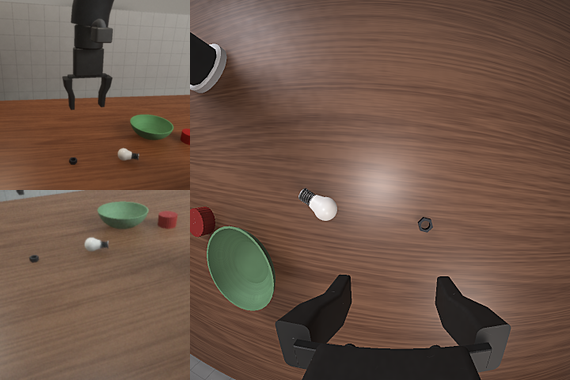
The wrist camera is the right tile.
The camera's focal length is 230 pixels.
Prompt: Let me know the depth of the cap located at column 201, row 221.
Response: 269 mm

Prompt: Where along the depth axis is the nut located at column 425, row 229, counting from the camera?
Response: 267 mm

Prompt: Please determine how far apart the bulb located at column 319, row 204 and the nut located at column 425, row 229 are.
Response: 128 mm

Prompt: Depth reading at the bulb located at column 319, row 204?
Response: 254 mm

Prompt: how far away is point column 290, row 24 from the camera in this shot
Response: 276 mm

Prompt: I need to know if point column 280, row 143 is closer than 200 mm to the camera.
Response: No

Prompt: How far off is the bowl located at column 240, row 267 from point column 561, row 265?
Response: 491 mm

